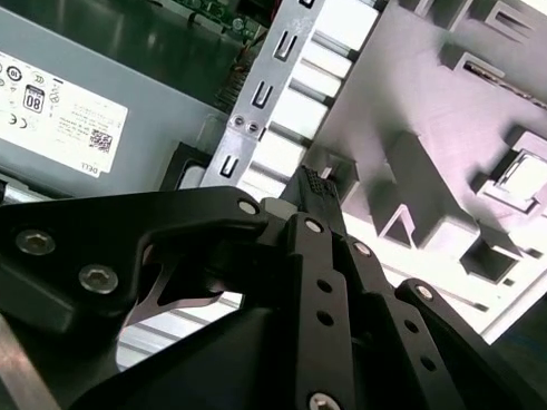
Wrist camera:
Comparing the spot at (40, 355) and the cpu @ (530, 173), the more distant object is the cpu @ (530, 173).
The cpu @ (530, 173) lies at a distance from the spot at (40, 355) of about 0.394 m.
Along the camera's viewing axis, the spot at (35, 378) is 0.068 m out.
The depth at the spot at (87, 39) is 0.205 m.
Measured from the camera, the spot at (294, 251) is 0.103 m away.
Out of the spot at (203, 293) and the spot at (528, 335), the one further from the camera is the spot at (528, 335).
The depth of the spot at (130, 158) is 0.222 m.
